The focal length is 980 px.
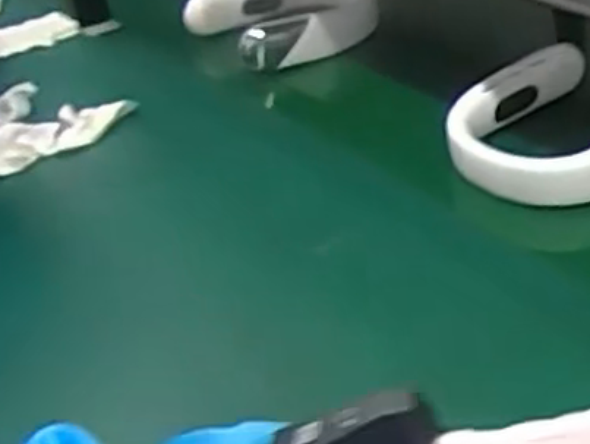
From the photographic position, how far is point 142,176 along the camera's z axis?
1002 millimetres

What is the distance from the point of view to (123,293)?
3.162 ft

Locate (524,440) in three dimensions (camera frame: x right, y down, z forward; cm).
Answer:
(10.0, 9.6, 42.1)

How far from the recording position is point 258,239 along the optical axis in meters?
0.923

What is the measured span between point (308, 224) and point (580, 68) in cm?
30.9

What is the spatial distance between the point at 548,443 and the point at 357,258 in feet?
1.479

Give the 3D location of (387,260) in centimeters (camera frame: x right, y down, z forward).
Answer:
(8.0, 3.3, 84.9)

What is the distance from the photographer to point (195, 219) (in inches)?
37.59

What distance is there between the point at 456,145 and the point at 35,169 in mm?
432

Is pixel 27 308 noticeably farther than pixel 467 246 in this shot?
Yes

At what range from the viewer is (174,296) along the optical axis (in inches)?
36.93

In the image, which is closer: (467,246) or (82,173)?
(467,246)

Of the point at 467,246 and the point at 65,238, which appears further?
the point at 65,238

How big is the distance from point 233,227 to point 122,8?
2.256 ft

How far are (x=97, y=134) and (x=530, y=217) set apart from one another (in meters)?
0.464

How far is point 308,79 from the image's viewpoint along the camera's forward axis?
114.1cm

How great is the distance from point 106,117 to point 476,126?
38.7cm

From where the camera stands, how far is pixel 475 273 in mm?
814

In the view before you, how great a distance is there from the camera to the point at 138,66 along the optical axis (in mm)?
1227

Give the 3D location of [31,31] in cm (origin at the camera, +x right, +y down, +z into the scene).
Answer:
(-33.5, -24.5, 132.0)

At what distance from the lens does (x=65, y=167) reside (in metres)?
1.026
